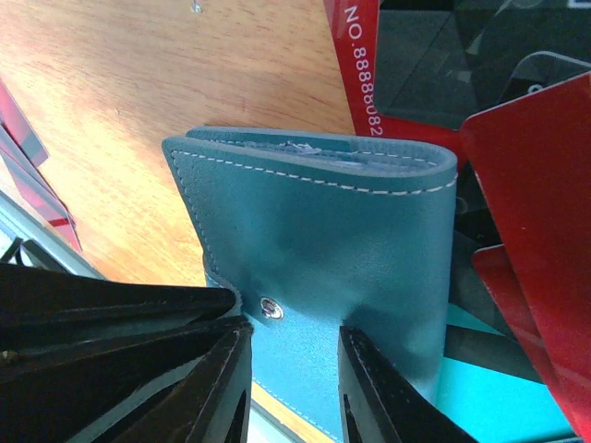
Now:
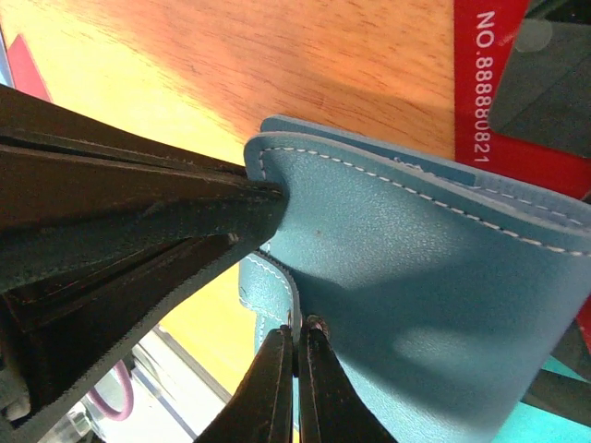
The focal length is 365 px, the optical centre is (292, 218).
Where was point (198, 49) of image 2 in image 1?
[136, 67]
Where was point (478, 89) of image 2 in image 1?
[361, 78]
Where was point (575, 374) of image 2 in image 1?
[494, 330]
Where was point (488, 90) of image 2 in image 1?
[369, 78]
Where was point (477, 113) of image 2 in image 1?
[365, 99]
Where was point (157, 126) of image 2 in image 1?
[120, 142]
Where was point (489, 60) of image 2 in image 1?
[363, 50]
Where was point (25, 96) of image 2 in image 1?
moved
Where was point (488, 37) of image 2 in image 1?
[357, 29]
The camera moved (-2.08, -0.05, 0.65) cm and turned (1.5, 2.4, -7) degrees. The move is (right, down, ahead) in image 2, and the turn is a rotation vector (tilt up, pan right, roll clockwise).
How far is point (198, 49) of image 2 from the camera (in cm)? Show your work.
Match in image 1: (136, 67)
Lens distortion: small
Corrected for the turn = (136, 67) rotated by (-1.5, -2.4, 7) degrees = (139, 57)
Shift in x = 139 - 198 = -59 px
Pixels from centre = 139 - 292 = -153 px
Depth = (focal length · move right - pixels from centre · move ahead) / shift = (365 · (-2.08) - (-153) · 0.65) / (-59) = (-759.2 - (-99.45)) / (-59) = -659.75 / (-59) = 11.2 cm
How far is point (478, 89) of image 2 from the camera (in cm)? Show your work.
Match in image 1: (361, 78)
Lens distortion: small
Corrected for the turn = (361, 78) rotated by (-1.5, -2.4, 7) degrees = (360, 98)
Shift in x = 360 - 478 = -118 px
Pixels from centre = 360 - 292 = 68 px
Depth = (focal length · move right - pixels from centre · move ahead) / shift = (365 · (-2.08) - 68 · 0.65) / (-118) = (-759.2 - 44.2) / (-118) = -803.4 / (-118) = 6.8 cm
